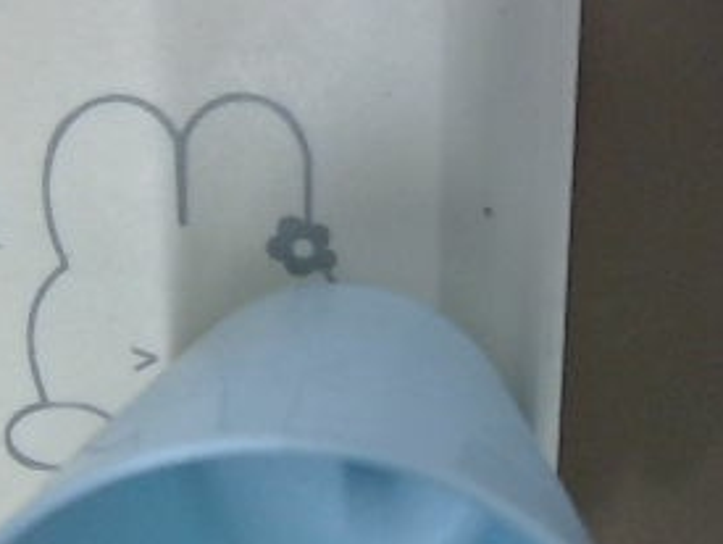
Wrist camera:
I'd like the distance from the camera to the surface at (553, 67). Give it in meters. Answer: 0.179
Estimate the camera's range to the surface at (322, 61). Give it in meters. Answer: 0.183
Tell me the distance from the camera to the surface at (258, 279). Give it in meters. Answer: 0.194
Measure the straight-line distance from the surface at (258, 279) to the surface at (322, 61). Give it in meters. Answer: 0.036
What's the distance to the surface at (143, 332) from the camera position (meters)? Answer: 0.198
Can you tell how far the surface at (82, 243) is from the camera (meters)? Answer: 0.194
